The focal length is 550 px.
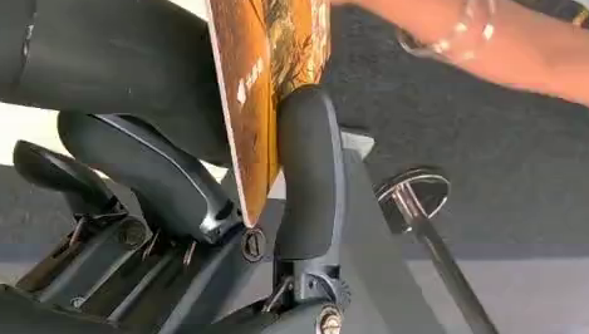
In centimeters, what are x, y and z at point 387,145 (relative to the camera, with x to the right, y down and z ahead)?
(30.6, -7.0, 180.9)

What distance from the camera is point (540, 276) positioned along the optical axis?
3.129 m

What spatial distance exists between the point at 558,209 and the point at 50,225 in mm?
2198

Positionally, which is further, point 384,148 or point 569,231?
point 569,231

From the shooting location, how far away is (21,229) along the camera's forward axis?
154.8cm

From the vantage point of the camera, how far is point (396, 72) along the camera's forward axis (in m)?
1.593

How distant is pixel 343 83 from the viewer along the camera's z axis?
1553 mm

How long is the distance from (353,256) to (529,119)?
0.980 metres

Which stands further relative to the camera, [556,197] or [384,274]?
[556,197]

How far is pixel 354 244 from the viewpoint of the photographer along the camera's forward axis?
1445mm

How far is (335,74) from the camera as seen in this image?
5.000 feet

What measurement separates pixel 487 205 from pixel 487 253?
438 millimetres

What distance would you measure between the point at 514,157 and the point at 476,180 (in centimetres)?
16.6

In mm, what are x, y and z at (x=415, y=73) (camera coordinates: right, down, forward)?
(354, -273, 1625)

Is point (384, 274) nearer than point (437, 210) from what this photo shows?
Yes

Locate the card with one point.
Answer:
[268,21]

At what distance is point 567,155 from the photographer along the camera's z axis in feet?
7.299

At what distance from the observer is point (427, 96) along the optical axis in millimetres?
1711
